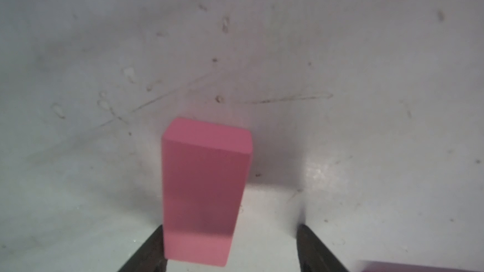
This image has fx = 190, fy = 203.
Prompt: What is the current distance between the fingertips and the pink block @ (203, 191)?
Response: I estimate 45 millimeters.

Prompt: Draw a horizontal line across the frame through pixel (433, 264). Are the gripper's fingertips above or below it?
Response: In the frame, the gripper's fingertips are above pixel (433, 264).

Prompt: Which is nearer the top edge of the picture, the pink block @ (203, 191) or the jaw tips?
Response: The pink block @ (203, 191) is closer to the top edge than the jaw tips.

